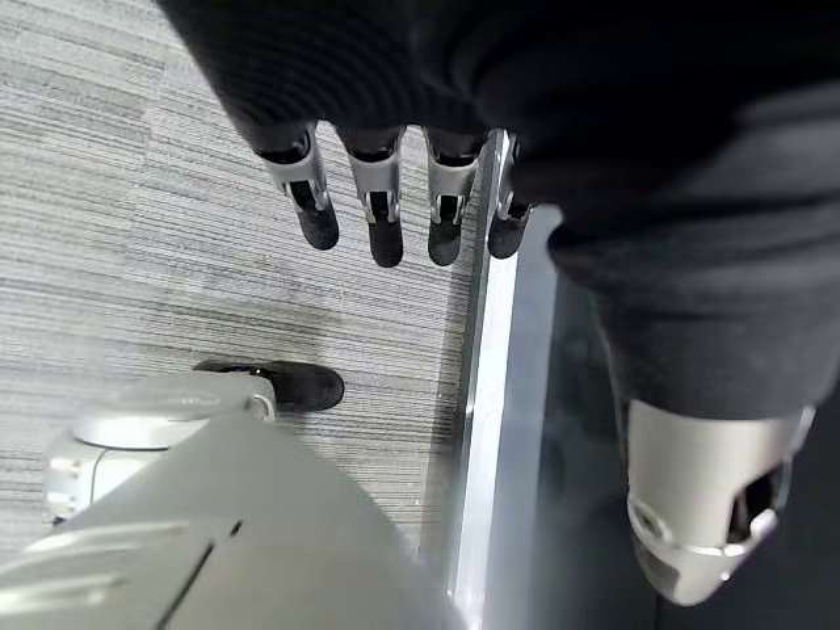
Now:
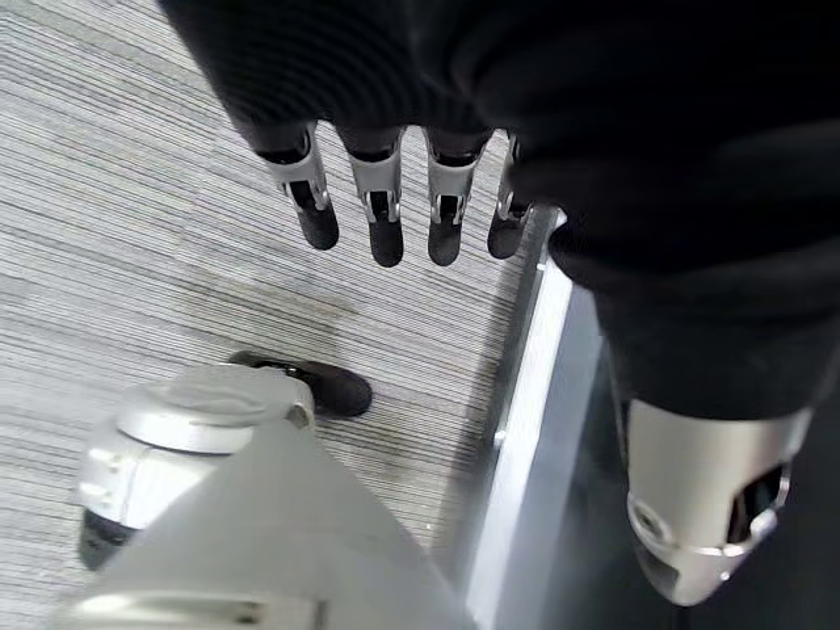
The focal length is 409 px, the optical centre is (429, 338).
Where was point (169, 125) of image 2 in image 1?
[96, 145]
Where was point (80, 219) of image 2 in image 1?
[20, 253]
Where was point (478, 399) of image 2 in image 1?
[449, 374]
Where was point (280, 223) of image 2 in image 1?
[222, 228]
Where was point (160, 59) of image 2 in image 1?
[76, 80]
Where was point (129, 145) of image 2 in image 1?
[58, 171]
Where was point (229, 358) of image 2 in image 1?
[191, 369]
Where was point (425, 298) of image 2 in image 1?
[382, 284]
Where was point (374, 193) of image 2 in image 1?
on the gripper
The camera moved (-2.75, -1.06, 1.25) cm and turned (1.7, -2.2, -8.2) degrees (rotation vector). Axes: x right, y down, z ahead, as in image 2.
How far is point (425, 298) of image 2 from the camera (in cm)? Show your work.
Match in image 1: (382, 284)
Lens distortion: small
With the camera's turn undone = (382, 284) rotated by (-1.7, 2.2, 8.2) degrees = (405, 291)
Shift in x = 405 - 425 = -20 px
Pixels from centre = 405 - 429 = -24 px
Depth = (focal length × move right - pixels from centre × move ahead) / shift = (409 × (-2.75) - (-24) × 1.25) / (-20) = (-1124.75 - (-30)) / (-20) = -1094.75 / (-20) = 54.7 cm
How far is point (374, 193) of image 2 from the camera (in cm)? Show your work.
Match in image 1: it moves with the camera, so can't triangulate
Estimated depth ≈ 15.8 cm
